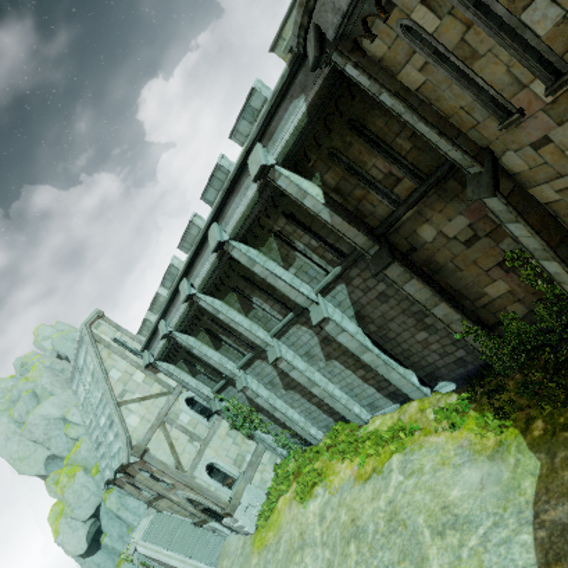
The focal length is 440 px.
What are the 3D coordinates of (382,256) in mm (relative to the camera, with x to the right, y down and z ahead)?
(2877, -761, 13206)

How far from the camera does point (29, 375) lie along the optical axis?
122 feet

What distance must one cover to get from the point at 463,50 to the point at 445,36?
369mm

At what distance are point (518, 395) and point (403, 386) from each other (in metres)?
4.39

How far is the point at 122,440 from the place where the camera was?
69.7 feet

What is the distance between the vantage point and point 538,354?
12545 millimetres

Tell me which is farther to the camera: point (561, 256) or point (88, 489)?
point (88, 489)

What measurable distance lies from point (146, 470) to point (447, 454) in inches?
633

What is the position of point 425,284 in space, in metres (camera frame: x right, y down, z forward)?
(4.13, 0.05, 13.10)

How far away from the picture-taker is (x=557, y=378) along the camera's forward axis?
1146 cm

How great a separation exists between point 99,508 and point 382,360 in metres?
28.5

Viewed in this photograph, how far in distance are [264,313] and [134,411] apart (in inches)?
389

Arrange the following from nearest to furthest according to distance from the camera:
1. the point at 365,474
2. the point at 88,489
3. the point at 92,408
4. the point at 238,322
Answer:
the point at 365,474 → the point at 238,322 → the point at 92,408 → the point at 88,489

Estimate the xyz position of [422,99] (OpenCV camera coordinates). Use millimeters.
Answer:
(2712, -3578, 9104)

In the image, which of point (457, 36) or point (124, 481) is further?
point (124, 481)

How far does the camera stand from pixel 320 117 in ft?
38.7

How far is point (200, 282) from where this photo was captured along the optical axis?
58.3 feet

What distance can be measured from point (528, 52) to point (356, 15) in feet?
9.47

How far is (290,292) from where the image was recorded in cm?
1598

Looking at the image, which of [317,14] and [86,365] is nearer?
[317,14]

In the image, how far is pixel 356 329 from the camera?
15976mm

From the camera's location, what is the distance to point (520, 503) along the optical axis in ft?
33.3

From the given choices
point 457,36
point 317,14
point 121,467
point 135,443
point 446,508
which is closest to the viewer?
point 457,36
